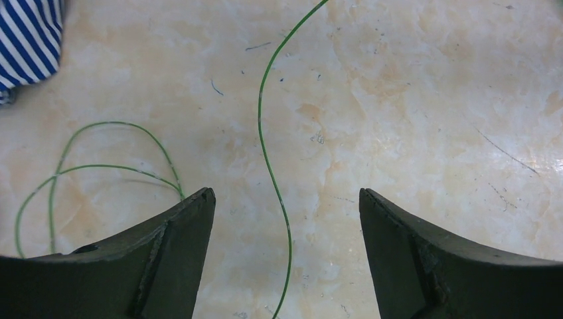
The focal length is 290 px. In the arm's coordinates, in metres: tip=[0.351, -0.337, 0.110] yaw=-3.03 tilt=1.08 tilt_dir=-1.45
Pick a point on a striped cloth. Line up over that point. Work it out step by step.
Striped cloth: pixel (30, 16)
Going straight down, the gripper lands at: (288, 206)
Offset right in the image ≈ -0.199 m
Offset up in the image ≈ 0.140 m
Image right, in the arm's axes = (cos(yaw), sin(yaw)) = (cos(-3.03), sin(-3.03)) = (-0.994, -0.111)
Image up, in the arm's axes = (-sin(yaw), cos(yaw)) = (0.111, -0.994)
Move = offset right * image right + offset up * image up = -0.199 * (-0.994, -0.111) + 0.140 * (0.111, -0.994) = (0.213, -0.117) m
Target = tip + move = (0.351, -0.337) + (0.213, -0.117) = (0.564, -0.454) m
Distance to move = sqrt(0.213^2 + (-0.117)^2) = 0.243 m
Lined up before moving (within 0.02 m)? 0.243 >= 0.02, so no
